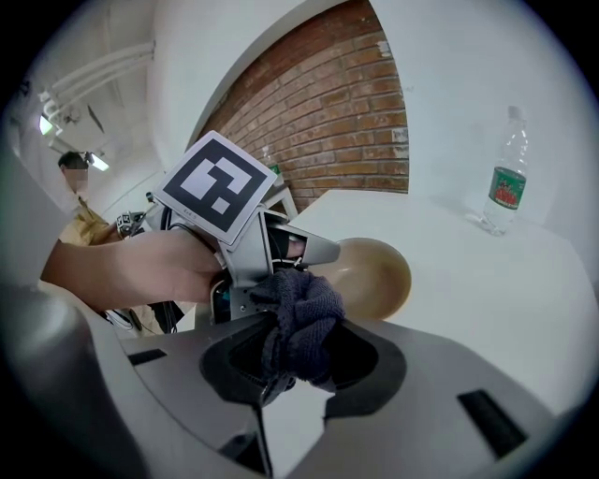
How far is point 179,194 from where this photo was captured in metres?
0.070

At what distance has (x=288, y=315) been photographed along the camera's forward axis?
0.280ft

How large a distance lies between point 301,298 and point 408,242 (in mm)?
222

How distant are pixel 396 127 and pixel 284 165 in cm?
58.1

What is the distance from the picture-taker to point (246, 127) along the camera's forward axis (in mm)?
711

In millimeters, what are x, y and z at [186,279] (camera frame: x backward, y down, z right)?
(-91, 32, -92)

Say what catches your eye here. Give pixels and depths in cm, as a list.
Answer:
- cloth [299,323]: 8.3 cm

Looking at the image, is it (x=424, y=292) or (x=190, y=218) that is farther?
(x=424, y=292)

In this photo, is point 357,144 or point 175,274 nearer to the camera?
point 175,274

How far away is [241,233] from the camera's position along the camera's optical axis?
0.086m

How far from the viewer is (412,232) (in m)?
0.225

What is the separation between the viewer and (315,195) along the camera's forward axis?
765mm

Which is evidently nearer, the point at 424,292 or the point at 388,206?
the point at 424,292

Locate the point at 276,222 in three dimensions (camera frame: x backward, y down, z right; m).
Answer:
(-0.115, -0.014, -0.022)

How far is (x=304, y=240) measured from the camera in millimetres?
134

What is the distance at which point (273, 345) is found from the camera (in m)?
0.076

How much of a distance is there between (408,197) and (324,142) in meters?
0.432

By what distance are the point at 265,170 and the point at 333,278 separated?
152mm
